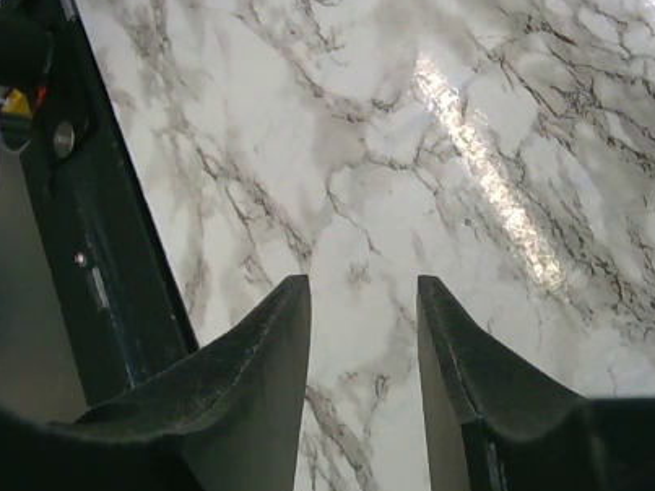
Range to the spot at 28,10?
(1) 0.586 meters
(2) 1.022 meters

1

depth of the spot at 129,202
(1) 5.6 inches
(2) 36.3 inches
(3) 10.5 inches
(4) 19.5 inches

4

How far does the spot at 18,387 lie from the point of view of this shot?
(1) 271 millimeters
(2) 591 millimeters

2

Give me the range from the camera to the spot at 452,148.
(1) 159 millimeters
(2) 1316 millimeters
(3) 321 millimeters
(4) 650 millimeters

3

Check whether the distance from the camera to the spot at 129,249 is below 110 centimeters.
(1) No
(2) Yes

2

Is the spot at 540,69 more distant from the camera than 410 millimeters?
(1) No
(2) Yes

1

